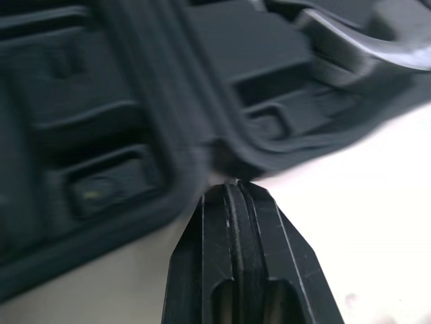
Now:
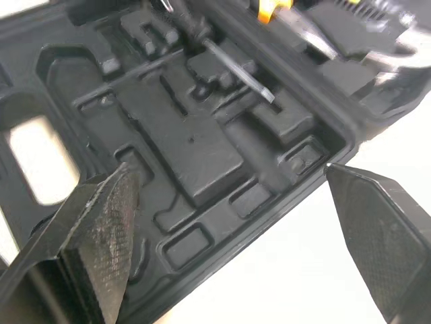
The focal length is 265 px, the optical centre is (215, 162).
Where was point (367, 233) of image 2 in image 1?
on the gripper
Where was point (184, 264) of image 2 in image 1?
out of view
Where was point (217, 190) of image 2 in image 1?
out of view
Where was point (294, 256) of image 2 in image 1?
out of view
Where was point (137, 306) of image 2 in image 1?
out of view
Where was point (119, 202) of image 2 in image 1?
out of view
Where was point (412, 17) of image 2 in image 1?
out of view
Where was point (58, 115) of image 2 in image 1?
out of view
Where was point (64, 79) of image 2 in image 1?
out of view
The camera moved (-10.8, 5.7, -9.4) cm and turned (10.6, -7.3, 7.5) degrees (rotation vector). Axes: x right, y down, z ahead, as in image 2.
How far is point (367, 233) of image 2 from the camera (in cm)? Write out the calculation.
Match in image 1: it moves with the camera, so can't triangulate
Depth ≈ 7.4 cm
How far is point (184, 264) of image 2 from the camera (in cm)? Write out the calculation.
Match in image 1: out of view, so can't triangulate
Depth ≈ 13.4 cm
